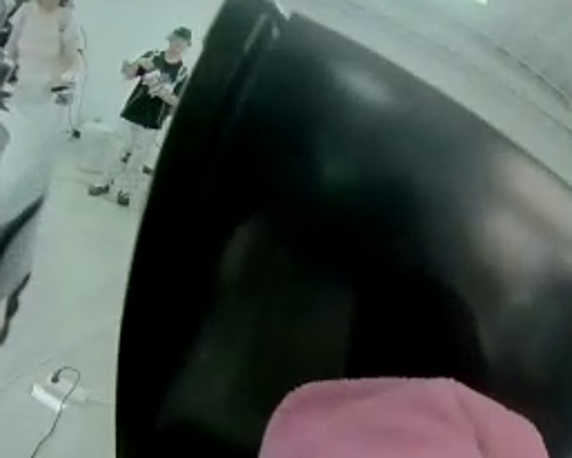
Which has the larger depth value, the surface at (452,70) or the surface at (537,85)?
Farther: the surface at (452,70)
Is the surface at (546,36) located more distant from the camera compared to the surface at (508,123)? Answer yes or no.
No
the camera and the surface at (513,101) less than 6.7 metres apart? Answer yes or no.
Yes
